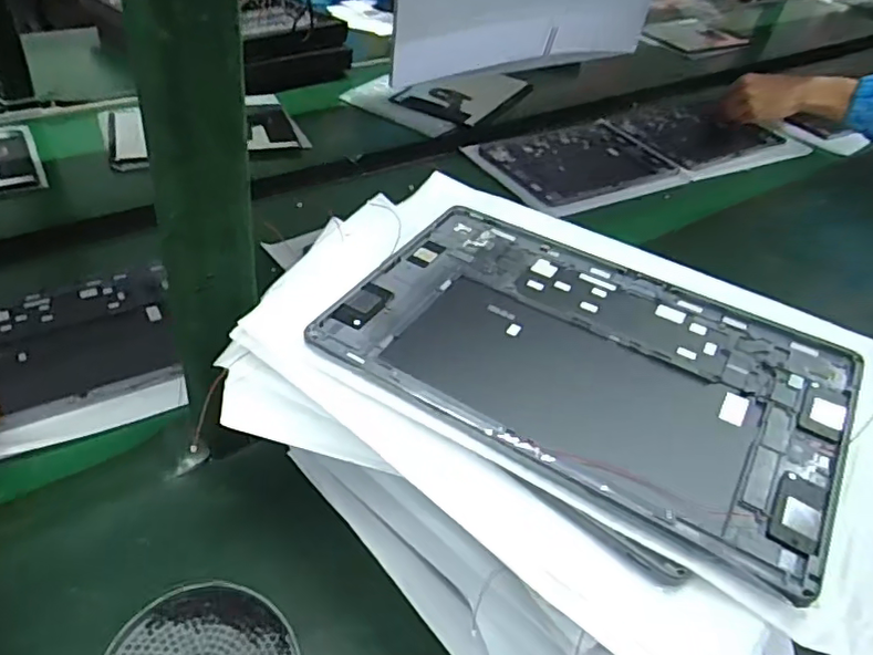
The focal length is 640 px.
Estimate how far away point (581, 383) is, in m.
0.344
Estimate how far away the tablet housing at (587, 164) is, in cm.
94.4
